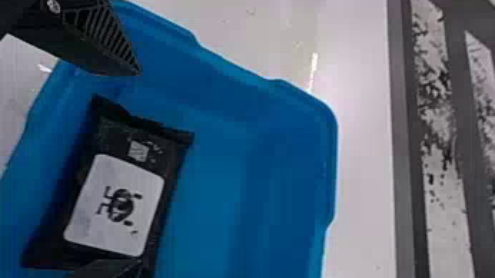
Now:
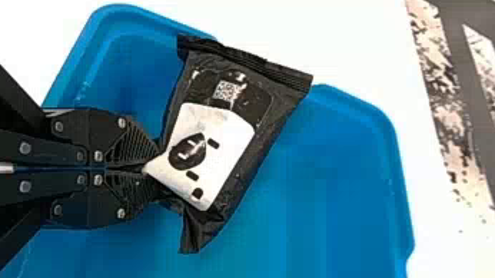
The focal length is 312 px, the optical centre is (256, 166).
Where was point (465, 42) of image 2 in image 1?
[465, 49]
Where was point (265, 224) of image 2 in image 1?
[220, 190]
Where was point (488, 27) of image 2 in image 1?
[489, 37]
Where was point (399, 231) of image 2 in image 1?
[324, 205]
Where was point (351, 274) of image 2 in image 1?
[284, 236]
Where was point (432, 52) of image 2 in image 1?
[430, 55]
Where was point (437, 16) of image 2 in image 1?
[440, 20]
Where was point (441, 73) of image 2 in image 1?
[435, 77]
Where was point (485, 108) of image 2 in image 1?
[473, 116]
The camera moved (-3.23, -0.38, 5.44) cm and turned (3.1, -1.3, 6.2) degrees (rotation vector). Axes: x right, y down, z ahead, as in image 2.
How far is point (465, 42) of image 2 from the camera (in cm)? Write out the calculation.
In image 1: (465, 49)
Lens distortion: small
Without the rotation = (465, 49) rotated by (-3.1, 1.3, -6.2) degrees = (458, 44)
Shift in x = 458 − 465 = -7 px, too small to triangulate
Depth by eye ≈ 260.6 cm
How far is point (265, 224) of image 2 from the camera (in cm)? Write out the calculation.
In image 1: (220, 190)
Lens distortion: small
Without the rotation = (220, 190) rotated by (-3.1, 1.3, -6.2) degrees = (231, 210)
Shift in x = 231 − 265 = -34 px
Pixels from centre = 231 − 256 = -25 px
Depth = (focal length × move right − pixels from centre × move ahead) / shift = (312 × (-3.23) − (-25) × 5.44) / (-34) = (-1007.76 − (-136)) / (-34) = -871.76 / (-34) = 25.6 cm
